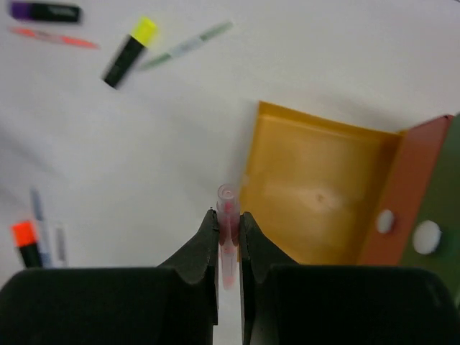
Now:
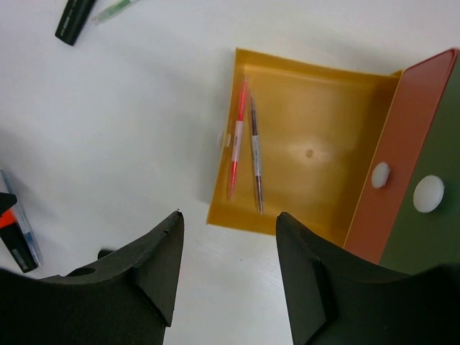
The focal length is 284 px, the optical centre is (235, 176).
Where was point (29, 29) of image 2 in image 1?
[81, 75]
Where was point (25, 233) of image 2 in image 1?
[44, 253]
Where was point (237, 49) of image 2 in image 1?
[260, 102]
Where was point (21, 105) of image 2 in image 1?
[63, 137]
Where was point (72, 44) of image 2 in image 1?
[116, 87]
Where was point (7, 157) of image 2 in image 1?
[42, 181]
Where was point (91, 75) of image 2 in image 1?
[128, 115]
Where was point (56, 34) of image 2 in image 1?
[102, 78]
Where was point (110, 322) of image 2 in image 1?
on the gripper
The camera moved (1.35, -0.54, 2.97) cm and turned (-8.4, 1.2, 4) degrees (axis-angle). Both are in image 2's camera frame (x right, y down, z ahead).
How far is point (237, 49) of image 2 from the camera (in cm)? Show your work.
Same point in image 1: (260, 102)
Lens distortion: small
Without the rotation = (260, 102) rotated by (8.4, -1.2, -4) degrees = (248, 54)
Disparity in x = 248 - 237 = 11 px
Pixels from centre = 248 - 235 = 13 px
Depth = (focal length × move right - pixels from centre × move ahead) / disparity = (284 × 1.35 - 13 × 2.97) / 11 = (383.4 - 38.61) / 11 = 344.79 / 11 = 31.3 cm
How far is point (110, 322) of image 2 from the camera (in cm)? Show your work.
Same point in image 1: it moves with the camera, so can't triangulate
Depth by eye ≈ 5.9 cm
